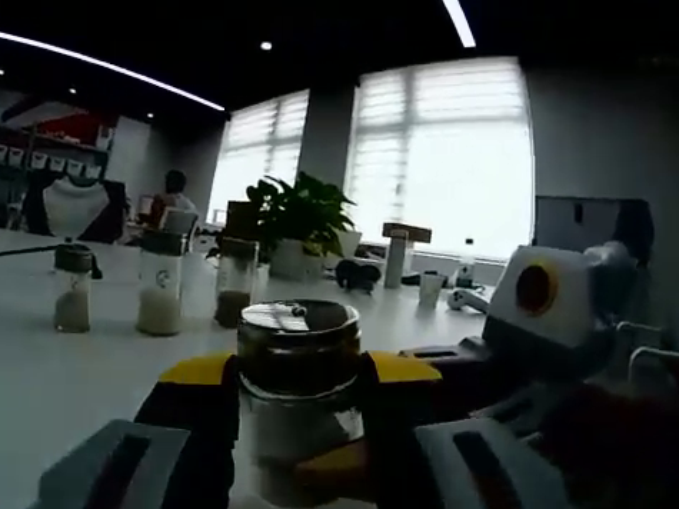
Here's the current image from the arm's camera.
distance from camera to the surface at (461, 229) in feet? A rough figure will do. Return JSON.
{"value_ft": 7}
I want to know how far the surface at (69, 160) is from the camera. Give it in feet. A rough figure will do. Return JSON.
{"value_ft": 10}
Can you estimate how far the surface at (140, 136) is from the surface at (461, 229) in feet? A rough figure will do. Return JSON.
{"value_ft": 16}
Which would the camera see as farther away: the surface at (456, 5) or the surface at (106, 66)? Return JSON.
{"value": "surface at (106, 66)"}
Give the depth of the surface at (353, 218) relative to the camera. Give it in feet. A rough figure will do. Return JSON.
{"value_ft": 9}
